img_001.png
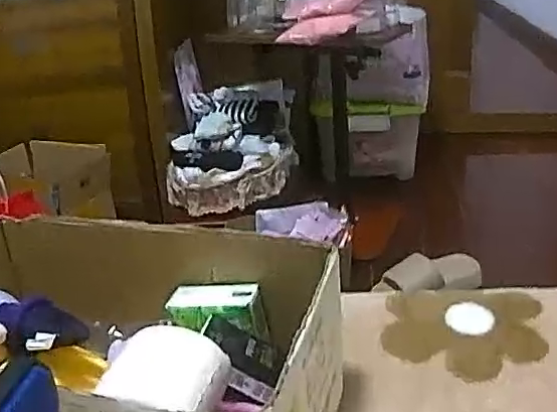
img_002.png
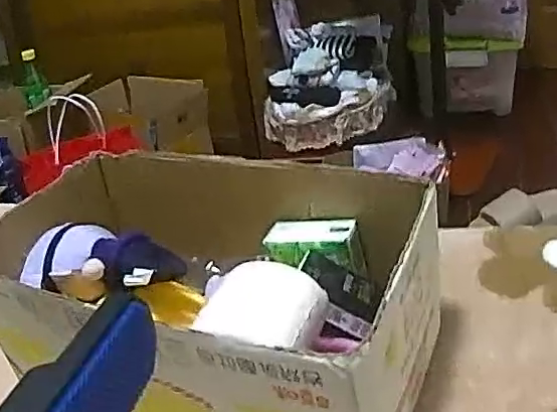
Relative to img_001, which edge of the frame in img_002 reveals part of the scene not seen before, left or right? left
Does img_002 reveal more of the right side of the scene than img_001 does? no
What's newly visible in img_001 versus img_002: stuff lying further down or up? up
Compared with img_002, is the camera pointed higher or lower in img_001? higher
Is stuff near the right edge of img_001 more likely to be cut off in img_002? yes
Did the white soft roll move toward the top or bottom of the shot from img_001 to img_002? top
